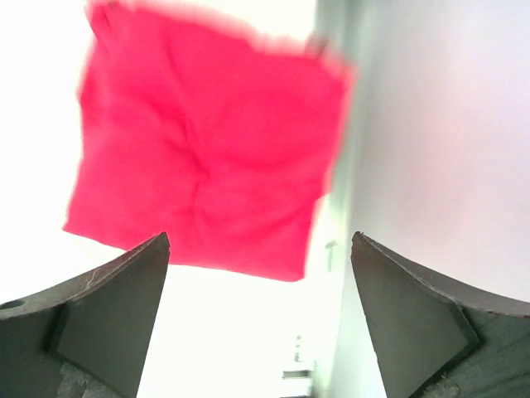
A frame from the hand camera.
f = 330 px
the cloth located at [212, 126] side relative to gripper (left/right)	left
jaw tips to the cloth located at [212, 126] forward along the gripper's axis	0.126 m
